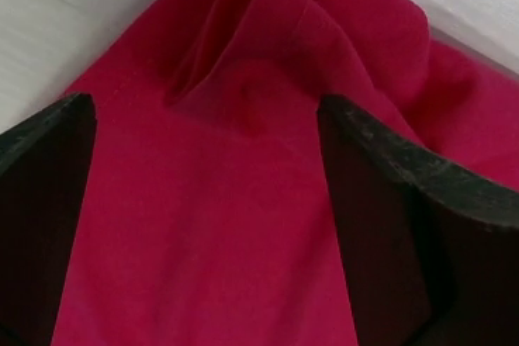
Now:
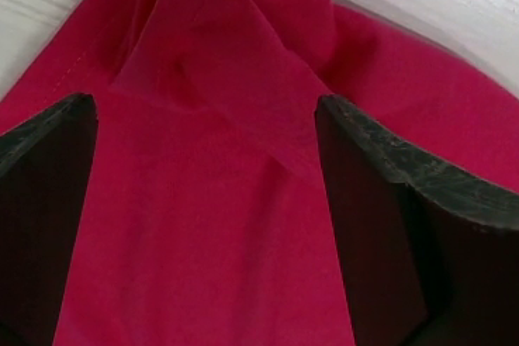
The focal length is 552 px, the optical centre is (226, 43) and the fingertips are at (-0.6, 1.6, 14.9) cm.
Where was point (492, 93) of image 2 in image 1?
out of view
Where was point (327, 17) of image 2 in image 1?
[420, 51]
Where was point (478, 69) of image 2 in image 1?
out of view
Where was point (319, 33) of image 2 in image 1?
[411, 68]
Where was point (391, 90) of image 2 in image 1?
[483, 137]
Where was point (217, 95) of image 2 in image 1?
[281, 125]
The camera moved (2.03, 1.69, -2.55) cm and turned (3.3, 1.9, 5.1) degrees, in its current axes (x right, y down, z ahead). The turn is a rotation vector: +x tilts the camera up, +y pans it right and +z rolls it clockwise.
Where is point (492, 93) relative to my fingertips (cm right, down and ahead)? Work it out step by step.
Same point in image 1: out of view, so can't triangulate
Estimated depth ≈ 22.6 cm
Right of the camera = (x - centre x) * depth / focal length = (492 - 226) * 22.6 / 552 = 10.9 cm
Down from the camera = (y - centre y) * depth / focal length = (93 - 43) * 22.6 / 552 = 2.0 cm
Offset = (right, down, depth) - fingertips = (10.9, 2.0, 22.6) - (-0.6, 1.6, 14.9) = (11.5, 0.4, 7.7) cm
Between the fingers? no
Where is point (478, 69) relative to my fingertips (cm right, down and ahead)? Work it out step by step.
Same point in image 1: out of view, so can't triangulate
Estimated depth ≈ 22.5 cm
Right of the camera = (x - centre x) * depth / focal length = (478 - 226) * 22.5 / 552 = 10.3 cm
Down from the camera = (y - centre y) * depth / focal length = (69 - 43) * 22.5 / 552 = 1.1 cm
Offset = (right, down, depth) - fingertips = (10.3, 1.1, 22.5) - (-0.6, 1.6, 14.9) = (10.9, -0.5, 7.6) cm
Between the fingers? no
